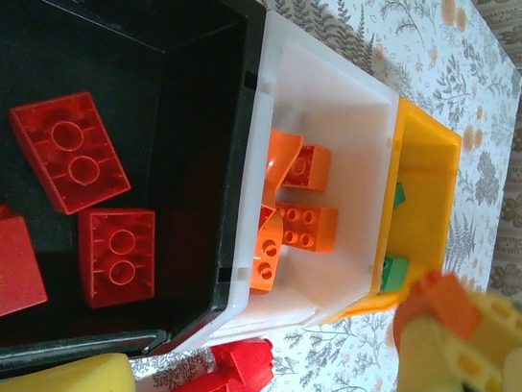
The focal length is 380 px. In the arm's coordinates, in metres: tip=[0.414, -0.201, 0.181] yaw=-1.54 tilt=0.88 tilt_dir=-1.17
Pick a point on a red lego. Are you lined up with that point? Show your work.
Red lego: pixel (62, 138)
Where the gripper would land, going straight down: (108, 272)
Offset right in the image ~ -0.013 m
Offset up in the image ~ 0.064 m
Image right, in the arm's axes = (cos(yaw), sin(yaw)) = (cos(-1.54), sin(-1.54)) = (0.031, -1.000)
Image up, in the arm's axes = (-sin(yaw), cos(yaw)) = (1.000, 0.031)
Move = offset right * image right + offset up * image up = -0.013 * (0.031, -1.000) + 0.064 * (1.000, 0.031) = (0.064, 0.015) m
Target = tip + move = (0.414, -0.201) + (0.064, 0.015) = (0.478, -0.186) m
Distance to move = sqrt(0.064**2 + 0.015**2) = 0.066 m
Lined up (within 0.02 m)? 0.066 >= 0.02, so no
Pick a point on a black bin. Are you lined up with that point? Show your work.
Black bin: pixel (167, 67)
Where the gripper would land, going straight down: (108, 272)
Offset right in the image ~ 0.046 m
Offset up in the image ~ 0.107 m
Image right, in the arm's axes = (cos(yaw), sin(yaw)) = (cos(-1.54), sin(-1.54)) = (0.031, -1.000)
Image up, in the arm's axes = (-sin(yaw), cos(yaw)) = (1.000, 0.031)
Move = offset right * image right + offset up * image up = 0.046 * (0.031, -1.000) + 0.107 * (1.000, 0.031) = (0.108, -0.043) m
Target = tip + move = (0.414, -0.201) + (0.108, -0.043) = (0.522, -0.244) m
Distance to move = sqrt(0.108**2 + (-0.043)**2) = 0.116 m
Lined up (within 0.02 m)? 0.116 >= 0.02, so no
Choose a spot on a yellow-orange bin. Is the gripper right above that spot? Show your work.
Yellow-orange bin: pixel (425, 148)
Where the gripper would land, going straight down: (108, 272)
Offset right in the image ~ 0.271 m
Offset up in the image ~ 0.065 m
Image right, in the arm's axes = (cos(yaw), sin(yaw)) = (cos(-1.54), sin(-1.54)) = (0.031, -1.000)
Image up, in the arm's axes = (-sin(yaw), cos(yaw)) = (1.000, 0.031)
Move = offset right * image right + offset up * image up = 0.271 * (0.031, -1.000) + 0.065 * (1.000, 0.031) = (0.073, -0.269) m
Target = tip + move = (0.414, -0.201) + (0.073, -0.269) = (0.487, -0.470) m
Distance to move = sqrt(0.073**2 + (-0.269)**2) = 0.279 m
Lined up (within 0.02 m)? 0.279 >= 0.02, so no
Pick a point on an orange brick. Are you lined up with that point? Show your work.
Orange brick: pixel (310, 226)
Where the gripper would land, going straight down: (108, 272)
Offset right in the image ~ 0.128 m
Offset up in the image ~ 0.008 m
Image right, in the arm's axes = (cos(yaw), sin(yaw)) = (cos(-1.54), sin(-1.54)) = (0.031, -1.000)
Image up, in the arm's axes = (-sin(yaw), cos(yaw)) = (1.000, 0.031)
Move = offset right * image right + offset up * image up = 0.128 * (0.031, -1.000) + 0.008 * (1.000, 0.031) = (0.012, -0.128) m
Target = tip + move = (0.414, -0.201) + (0.012, -0.128) = (0.426, -0.329) m
Distance to move = sqrt(0.012**2 + (-0.128)**2) = 0.129 m
Lined up (within 0.02 m)? 0.129 >= 0.02, so no
